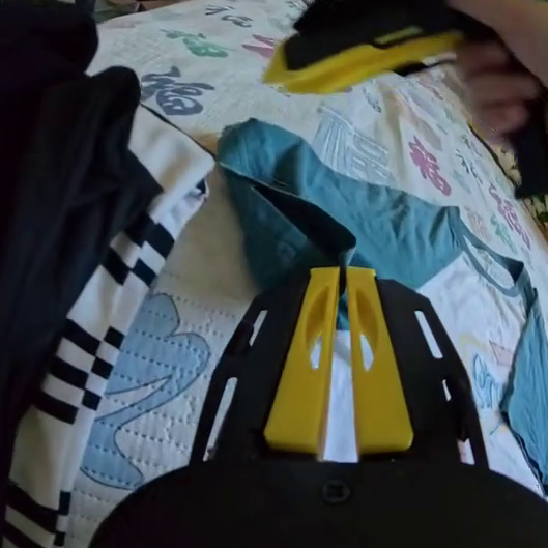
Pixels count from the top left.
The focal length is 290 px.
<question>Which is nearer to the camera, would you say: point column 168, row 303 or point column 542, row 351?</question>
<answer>point column 168, row 303</answer>
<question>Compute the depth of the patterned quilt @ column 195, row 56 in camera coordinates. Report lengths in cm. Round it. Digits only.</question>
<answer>33</answer>
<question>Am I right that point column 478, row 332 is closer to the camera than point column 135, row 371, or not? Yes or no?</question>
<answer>No</answer>
